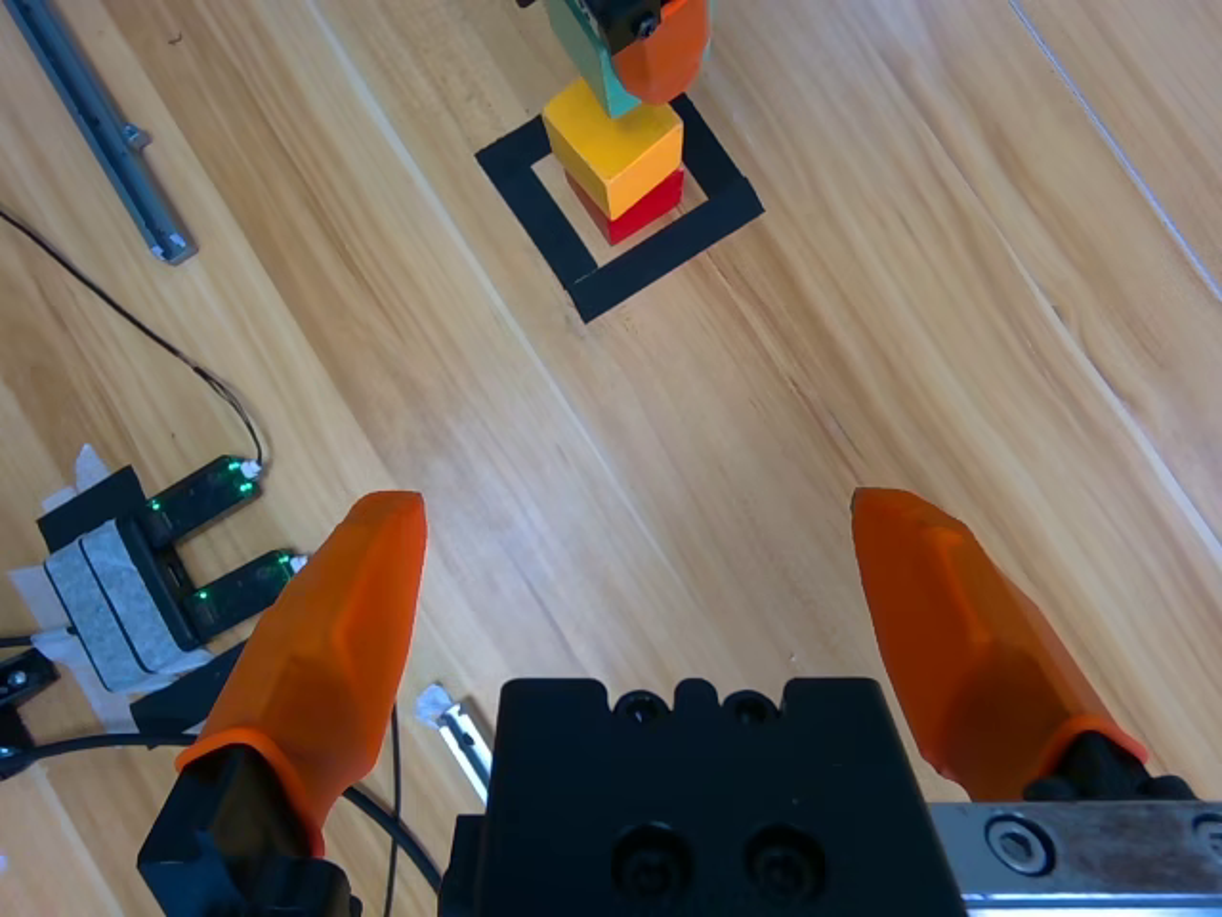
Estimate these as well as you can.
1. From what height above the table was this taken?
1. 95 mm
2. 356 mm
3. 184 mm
2. 356 mm
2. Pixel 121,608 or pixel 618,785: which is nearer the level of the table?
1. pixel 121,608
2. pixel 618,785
1. pixel 121,608
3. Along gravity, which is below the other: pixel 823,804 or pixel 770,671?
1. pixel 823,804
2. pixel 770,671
2. pixel 770,671
